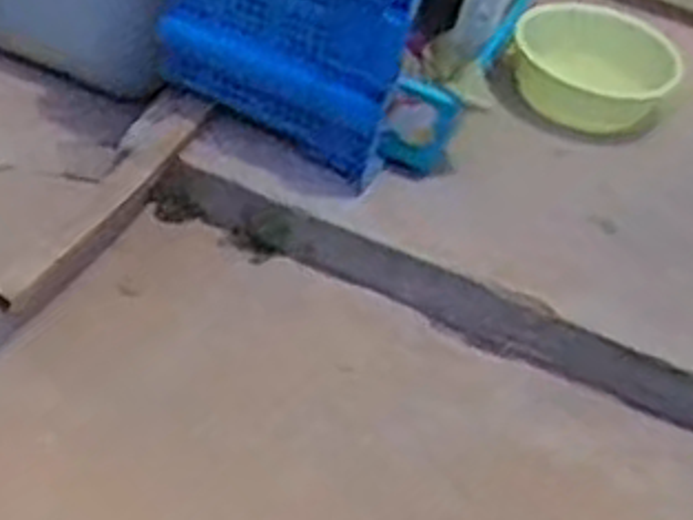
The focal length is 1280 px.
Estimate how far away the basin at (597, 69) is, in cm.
169.5
